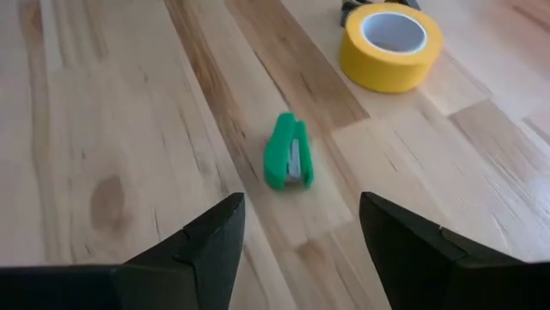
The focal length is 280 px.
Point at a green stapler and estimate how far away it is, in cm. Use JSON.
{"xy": [288, 153], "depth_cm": 14.0}
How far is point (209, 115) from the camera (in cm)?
17.0
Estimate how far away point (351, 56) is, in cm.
17.8
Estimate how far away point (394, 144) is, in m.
0.16
